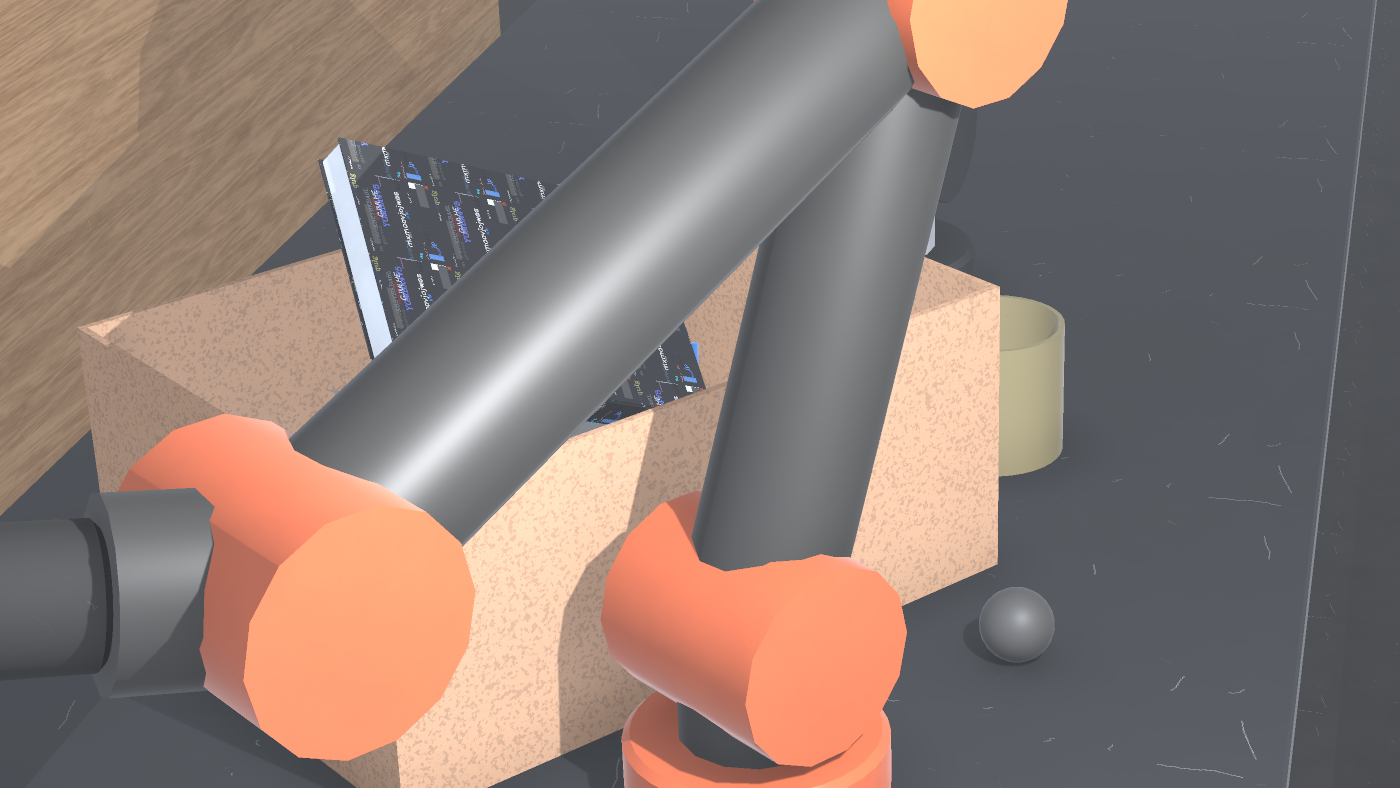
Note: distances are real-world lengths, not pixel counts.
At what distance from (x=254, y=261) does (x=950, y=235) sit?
0.718 m

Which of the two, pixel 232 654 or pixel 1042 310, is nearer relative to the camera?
pixel 232 654

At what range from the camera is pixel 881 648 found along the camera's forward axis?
1321 millimetres

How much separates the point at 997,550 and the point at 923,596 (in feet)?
0.188

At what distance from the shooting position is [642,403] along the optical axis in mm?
1495

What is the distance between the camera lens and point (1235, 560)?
157.4 centimetres

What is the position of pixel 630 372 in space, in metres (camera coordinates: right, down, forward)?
(-0.028, -0.009, 1.141)

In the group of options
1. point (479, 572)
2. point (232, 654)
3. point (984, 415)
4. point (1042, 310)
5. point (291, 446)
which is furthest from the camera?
point (1042, 310)

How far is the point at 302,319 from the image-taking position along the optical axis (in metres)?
1.591

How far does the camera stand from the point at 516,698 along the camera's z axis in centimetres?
138.0

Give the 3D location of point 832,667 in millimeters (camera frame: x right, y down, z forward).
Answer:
(62, 128, 1302)

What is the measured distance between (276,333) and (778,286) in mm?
412

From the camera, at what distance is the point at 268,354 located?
158.4 centimetres

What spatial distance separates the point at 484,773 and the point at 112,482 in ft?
0.970

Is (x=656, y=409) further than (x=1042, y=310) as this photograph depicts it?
No

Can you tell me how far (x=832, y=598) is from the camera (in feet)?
4.224

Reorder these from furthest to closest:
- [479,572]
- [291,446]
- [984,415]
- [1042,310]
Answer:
[1042,310] → [984,415] → [479,572] → [291,446]

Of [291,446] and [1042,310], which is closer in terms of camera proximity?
[291,446]

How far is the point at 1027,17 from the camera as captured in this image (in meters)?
1.253

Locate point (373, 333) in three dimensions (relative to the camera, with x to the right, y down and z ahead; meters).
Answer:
(-0.166, -0.031, 1.415)

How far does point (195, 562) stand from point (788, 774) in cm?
40.2

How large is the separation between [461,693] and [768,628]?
0.581ft

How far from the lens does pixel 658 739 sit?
135.5 centimetres
